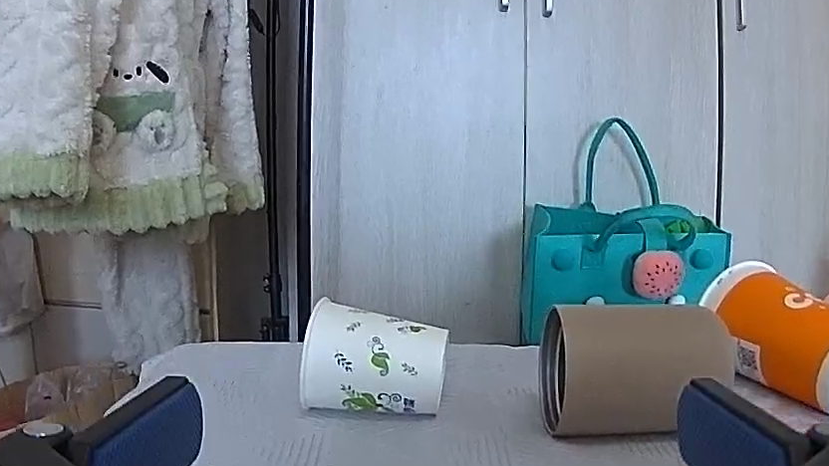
the leaf-print cup near <374, 369> distance from lens: 41.8 cm
true width of the leaf-print cup near <374, 369>: 5.8 cm
the leaf-print cup near <374, 369> maximum length: 8.3 cm
